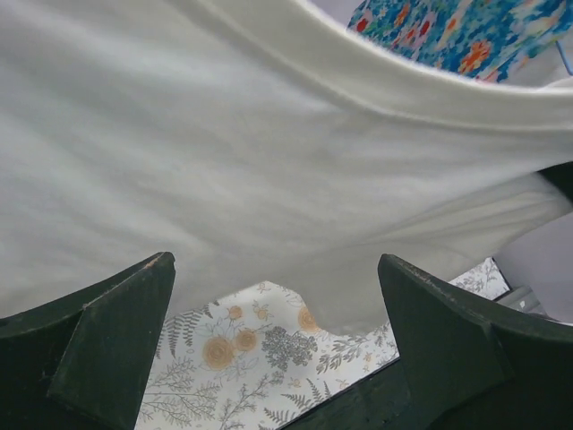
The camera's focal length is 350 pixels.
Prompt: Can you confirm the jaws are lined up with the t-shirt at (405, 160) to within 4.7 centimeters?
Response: no

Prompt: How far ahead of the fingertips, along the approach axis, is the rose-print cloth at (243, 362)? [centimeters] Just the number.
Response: 7

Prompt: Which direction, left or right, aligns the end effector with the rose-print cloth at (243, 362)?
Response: left

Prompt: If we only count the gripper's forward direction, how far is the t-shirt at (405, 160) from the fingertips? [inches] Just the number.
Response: 2

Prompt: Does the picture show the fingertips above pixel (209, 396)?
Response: yes

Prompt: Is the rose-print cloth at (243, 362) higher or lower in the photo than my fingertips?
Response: lower

